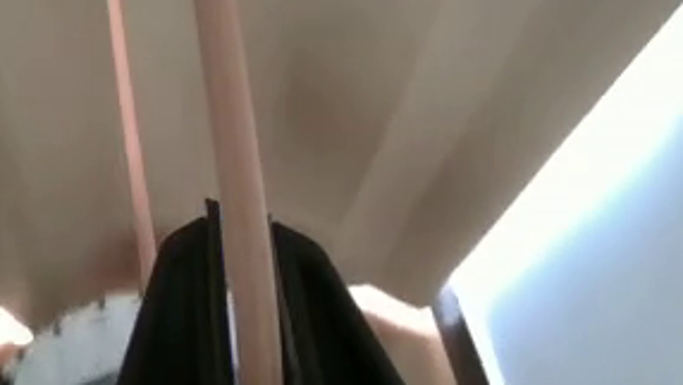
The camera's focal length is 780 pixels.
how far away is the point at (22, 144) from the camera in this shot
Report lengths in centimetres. Somewhere near 72.4 centimeters.
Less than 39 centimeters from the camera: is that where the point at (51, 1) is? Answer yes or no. No.
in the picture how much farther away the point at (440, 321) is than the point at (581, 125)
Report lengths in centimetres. Around 32.4 centimeters deeper.
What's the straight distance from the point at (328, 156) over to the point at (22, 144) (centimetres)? Best guess: 36.1 centimeters.
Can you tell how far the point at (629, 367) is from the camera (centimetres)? The point at (629, 367) sits about 96.2 centimeters away.
